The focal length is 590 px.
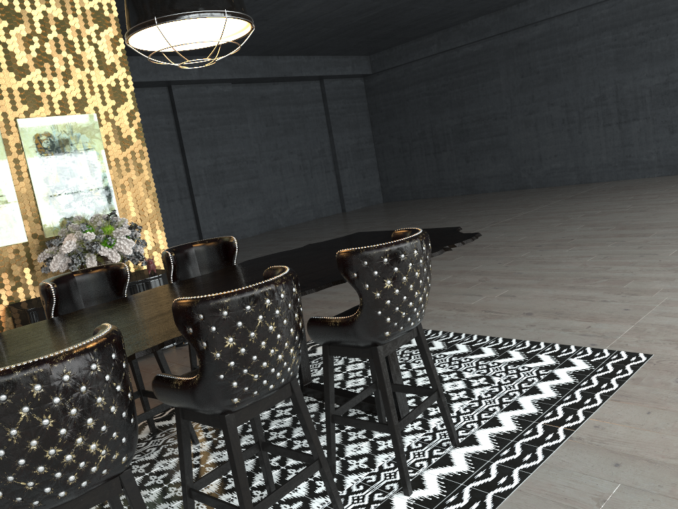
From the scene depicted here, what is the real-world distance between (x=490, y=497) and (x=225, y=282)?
1.68 m

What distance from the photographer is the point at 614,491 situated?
7.60 ft

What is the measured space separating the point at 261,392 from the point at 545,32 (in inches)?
536

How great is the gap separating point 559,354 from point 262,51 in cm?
1197

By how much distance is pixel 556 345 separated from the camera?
393 centimetres

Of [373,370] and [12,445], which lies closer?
[12,445]

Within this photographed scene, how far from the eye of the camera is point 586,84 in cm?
1310

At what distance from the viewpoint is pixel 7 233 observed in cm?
511

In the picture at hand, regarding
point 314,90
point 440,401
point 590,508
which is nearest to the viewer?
point 590,508

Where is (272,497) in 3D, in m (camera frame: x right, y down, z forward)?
(-0.24, 0.91, 2.15)

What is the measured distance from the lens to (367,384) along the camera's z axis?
3838mm

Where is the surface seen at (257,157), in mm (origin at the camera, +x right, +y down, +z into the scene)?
(-2117, -2358, 15204)

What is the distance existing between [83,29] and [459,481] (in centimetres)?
526

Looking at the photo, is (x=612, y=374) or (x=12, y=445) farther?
(x=612, y=374)

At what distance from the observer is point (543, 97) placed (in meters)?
13.9

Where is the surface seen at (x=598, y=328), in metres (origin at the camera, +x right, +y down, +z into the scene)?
(1.83, 0.56, 4.13)

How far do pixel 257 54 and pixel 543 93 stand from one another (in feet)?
22.6

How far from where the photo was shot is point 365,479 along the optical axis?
8.87 feet

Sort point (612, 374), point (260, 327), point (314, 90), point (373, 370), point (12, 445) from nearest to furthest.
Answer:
point (12, 445) < point (260, 327) < point (373, 370) < point (612, 374) < point (314, 90)

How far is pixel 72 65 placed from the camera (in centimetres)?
552

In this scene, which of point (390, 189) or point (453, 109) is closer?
point (453, 109)

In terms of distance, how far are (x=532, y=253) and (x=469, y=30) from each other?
31.1 feet

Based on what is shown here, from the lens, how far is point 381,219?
538 inches
